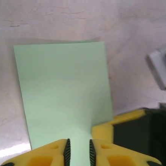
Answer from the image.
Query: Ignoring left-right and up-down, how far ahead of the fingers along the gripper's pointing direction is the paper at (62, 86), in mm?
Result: approx. 81mm
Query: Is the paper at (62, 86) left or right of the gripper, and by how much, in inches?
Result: left: 0.7in
